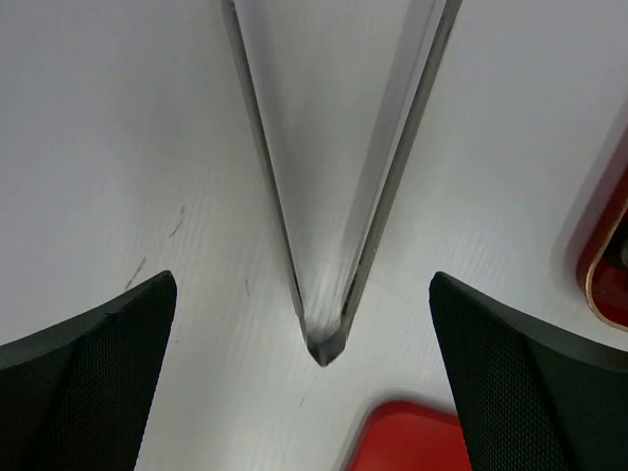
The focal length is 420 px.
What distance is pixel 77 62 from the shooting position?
0.211 meters

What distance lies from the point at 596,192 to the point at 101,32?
0.914 ft

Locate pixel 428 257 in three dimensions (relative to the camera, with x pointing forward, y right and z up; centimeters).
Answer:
(23.8, 6.5, -1.2)

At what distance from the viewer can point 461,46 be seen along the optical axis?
21.3cm

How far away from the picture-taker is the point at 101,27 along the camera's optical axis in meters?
0.207

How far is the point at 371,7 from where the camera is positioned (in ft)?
0.683

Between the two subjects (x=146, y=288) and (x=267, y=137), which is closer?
(x=146, y=288)

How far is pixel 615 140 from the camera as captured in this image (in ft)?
0.739

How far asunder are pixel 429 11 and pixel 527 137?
8.5 cm

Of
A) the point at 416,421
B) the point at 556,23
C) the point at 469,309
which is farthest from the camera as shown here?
the point at 416,421

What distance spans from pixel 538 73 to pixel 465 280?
11.8 centimetres

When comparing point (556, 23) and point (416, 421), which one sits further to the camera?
point (416, 421)

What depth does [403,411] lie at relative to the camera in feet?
0.837

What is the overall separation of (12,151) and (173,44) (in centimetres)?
10.5

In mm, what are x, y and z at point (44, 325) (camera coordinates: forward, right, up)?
(242, -159, -53)

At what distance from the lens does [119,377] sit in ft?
0.344

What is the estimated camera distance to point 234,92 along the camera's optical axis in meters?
0.216

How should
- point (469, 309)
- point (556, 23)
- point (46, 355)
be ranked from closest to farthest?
1. point (46, 355)
2. point (469, 309)
3. point (556, 23)

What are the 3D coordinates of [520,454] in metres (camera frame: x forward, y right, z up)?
(0.089, 0.045, -0.047)

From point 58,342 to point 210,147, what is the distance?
15.2 cm

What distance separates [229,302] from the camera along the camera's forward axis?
0.242m

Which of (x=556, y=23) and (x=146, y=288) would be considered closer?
(x=146, y=288)

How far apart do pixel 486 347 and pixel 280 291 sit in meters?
0.149
